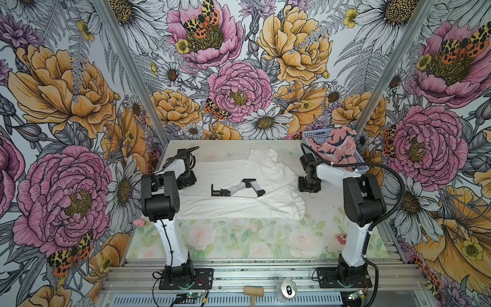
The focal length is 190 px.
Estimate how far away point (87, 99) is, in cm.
67.3
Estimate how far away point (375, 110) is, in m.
1.053
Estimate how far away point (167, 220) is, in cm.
57.6
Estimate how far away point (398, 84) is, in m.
0.883
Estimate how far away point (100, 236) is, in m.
0.731
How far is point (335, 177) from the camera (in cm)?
64.6
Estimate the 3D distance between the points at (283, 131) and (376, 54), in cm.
58.1
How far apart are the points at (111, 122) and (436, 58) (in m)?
1.256
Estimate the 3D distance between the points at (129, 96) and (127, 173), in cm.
35.8
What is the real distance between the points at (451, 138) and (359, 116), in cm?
51.7
